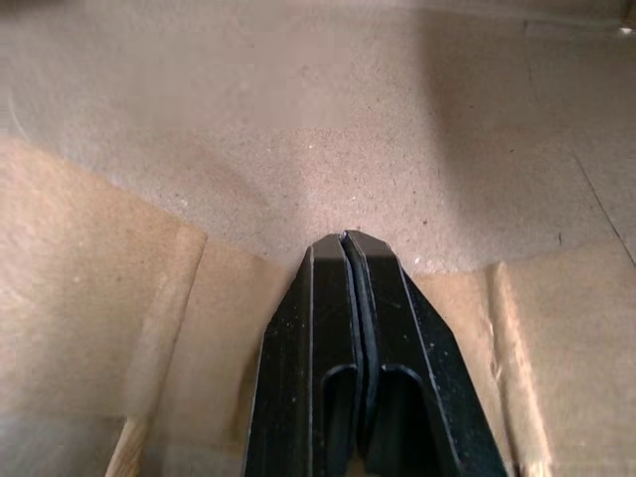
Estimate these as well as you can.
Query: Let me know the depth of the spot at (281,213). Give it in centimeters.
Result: 10.4cm.
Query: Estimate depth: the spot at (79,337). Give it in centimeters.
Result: 7.7cm.
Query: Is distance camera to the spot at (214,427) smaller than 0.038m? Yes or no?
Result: No.
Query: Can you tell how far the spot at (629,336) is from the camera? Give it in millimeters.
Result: 85mm.
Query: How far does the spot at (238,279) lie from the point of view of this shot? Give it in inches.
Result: Looks like 3.7in.
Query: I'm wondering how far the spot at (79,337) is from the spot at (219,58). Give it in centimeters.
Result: Around 9.5cm.
